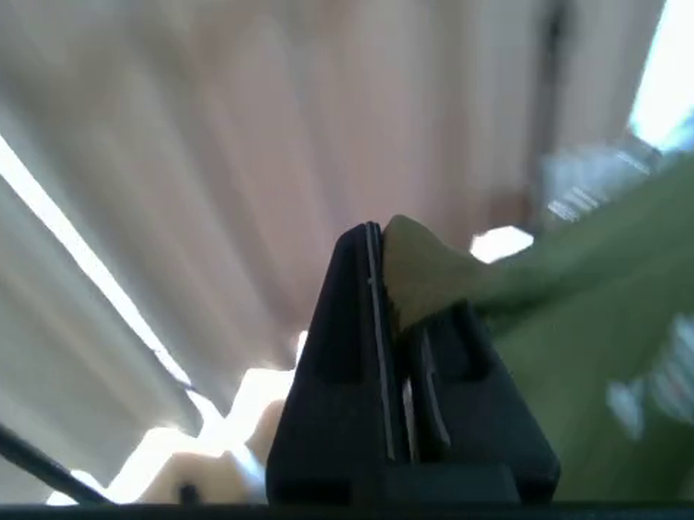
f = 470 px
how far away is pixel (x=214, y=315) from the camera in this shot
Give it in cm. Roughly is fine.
roughly 93 centimeters
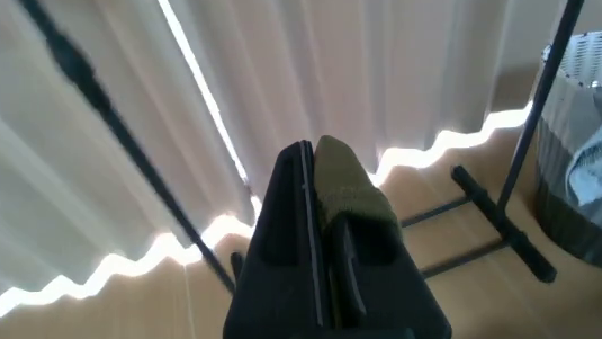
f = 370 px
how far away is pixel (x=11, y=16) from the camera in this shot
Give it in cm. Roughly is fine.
roughly 59 centimeters
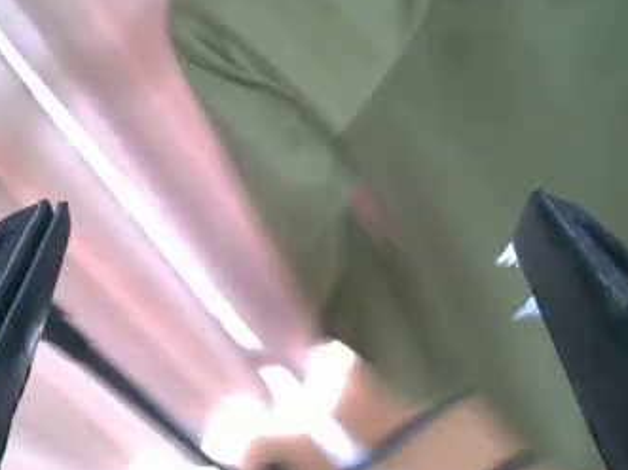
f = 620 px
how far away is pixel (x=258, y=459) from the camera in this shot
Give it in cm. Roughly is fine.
roughly 124 centimeters
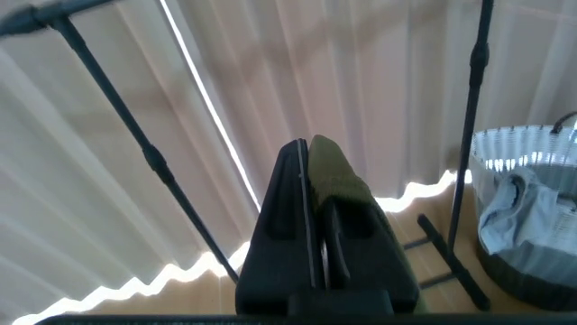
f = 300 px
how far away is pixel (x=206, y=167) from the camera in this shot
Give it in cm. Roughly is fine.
roughly 104 centimeters
